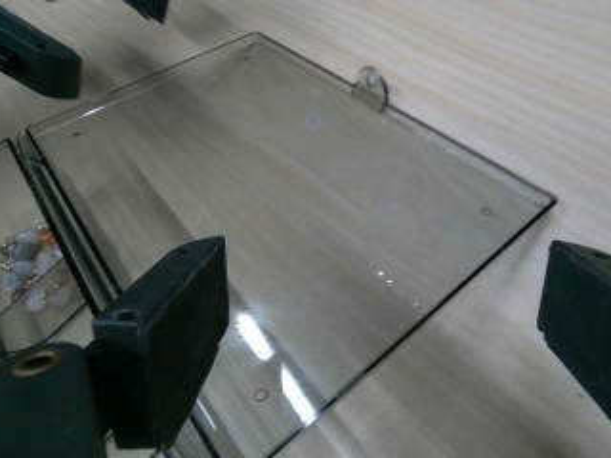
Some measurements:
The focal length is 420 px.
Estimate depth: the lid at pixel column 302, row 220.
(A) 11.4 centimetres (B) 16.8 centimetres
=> (B)
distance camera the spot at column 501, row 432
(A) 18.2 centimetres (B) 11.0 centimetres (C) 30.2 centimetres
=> (B)
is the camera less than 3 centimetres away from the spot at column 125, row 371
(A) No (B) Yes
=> (A)
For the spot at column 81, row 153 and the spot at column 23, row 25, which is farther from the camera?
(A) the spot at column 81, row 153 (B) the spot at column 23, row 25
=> (A)
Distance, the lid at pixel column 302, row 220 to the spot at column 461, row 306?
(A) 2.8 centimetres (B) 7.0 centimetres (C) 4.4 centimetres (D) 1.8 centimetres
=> (B)
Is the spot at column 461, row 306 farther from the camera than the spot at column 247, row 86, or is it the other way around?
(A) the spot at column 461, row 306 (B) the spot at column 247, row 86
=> (B)
